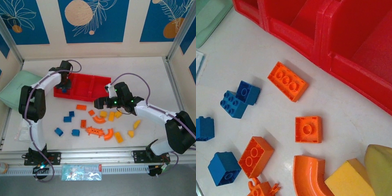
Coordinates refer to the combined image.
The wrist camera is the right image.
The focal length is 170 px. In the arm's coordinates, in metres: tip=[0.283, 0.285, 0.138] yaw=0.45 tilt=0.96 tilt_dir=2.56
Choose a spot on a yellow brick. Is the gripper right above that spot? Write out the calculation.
Yellow brick: at (350, 178)
Where the gripper would land: (347, 149)
Error right in the image: about 0.009 m
Error up in the image: about -0.024 m
Image right, in the arm's axes = (cos(yaw), sin(yaw)) = (cos(0.45), sin(0.45)) = (0.900, 0.435)
Image up, in the arm's axes = (-sin(yaw), cos(yaw)) = (-0.435, 0.900)
Move = error right * image right + error up * image up = 0.009 * (0.900, 0.435) + (-0.024) * (-0.435, 0.900) = (0.019, -0.018) m
Target = tip + move = (0.283, 0.285) + (0.019, -0.018) = (0.302, 0.267) m
Length of the move = sqrt(0.019^2 + (-0.018)^2) = 0.026 m
Lined up (within 0.02 m)? 0.026 >= 0.02, so no
